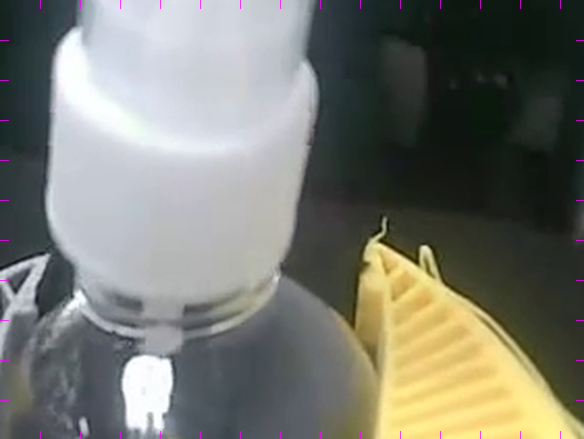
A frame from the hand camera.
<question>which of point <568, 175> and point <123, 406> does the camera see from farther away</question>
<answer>Point <568, 175> lies farther out.</answer>
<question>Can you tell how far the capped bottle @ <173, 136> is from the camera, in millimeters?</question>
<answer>The capped bottle @ <173, 136> sits about 85 millimeters away.</answer>
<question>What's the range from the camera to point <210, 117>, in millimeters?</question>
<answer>Its depth is about 84 millimeters.</answer>
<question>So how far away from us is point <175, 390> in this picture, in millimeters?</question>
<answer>Somewhere near 96 millimeters.</answer>
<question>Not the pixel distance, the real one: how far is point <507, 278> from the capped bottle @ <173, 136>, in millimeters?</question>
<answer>They're about 364 millimeters apart.</answer>
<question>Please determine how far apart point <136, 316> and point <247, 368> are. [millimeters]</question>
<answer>They're about 13 millimeters apart.</answer>
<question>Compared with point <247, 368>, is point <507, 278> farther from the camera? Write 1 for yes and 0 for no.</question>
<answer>1</answer>
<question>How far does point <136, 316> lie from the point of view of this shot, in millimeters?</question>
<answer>Close to 96 millimeters.</answer>
